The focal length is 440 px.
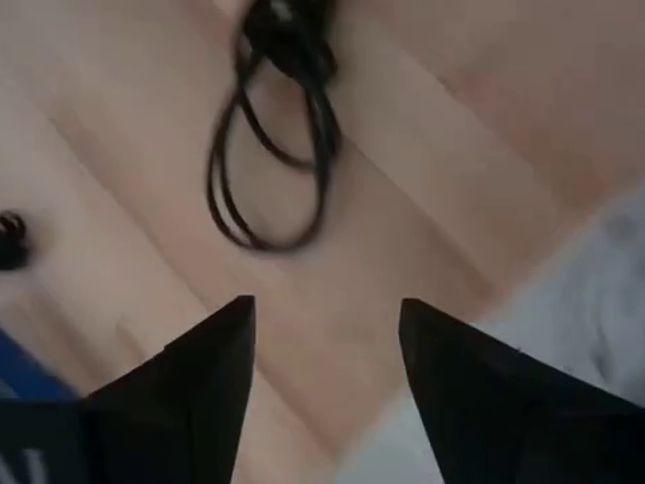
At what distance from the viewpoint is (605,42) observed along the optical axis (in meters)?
0.176

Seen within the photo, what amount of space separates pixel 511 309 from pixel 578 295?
2.8cm

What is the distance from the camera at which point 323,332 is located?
0.244 m

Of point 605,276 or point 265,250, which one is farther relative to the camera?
point 265,250

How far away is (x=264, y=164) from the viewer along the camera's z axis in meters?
0.241

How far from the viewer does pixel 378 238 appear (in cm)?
22.4

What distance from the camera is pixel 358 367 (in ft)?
0.786

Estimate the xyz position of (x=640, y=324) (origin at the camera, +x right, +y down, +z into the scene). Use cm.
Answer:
(13.1, 3.4, 18.6)

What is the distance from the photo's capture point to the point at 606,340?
19.2 cm

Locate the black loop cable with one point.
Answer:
(273,148)

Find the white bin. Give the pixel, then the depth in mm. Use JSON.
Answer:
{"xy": [629, 297], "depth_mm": 186}

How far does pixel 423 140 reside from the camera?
0.208m

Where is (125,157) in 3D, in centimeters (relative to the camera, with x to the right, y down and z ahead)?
(-13.1, -5.6, 28.0)

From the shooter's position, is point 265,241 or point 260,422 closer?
point 265,241

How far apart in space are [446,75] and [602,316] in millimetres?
124

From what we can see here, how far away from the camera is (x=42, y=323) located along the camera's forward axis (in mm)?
347

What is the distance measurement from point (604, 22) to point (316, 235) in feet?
0.501

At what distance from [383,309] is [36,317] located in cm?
30.0

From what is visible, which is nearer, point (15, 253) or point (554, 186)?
point (554, 186)
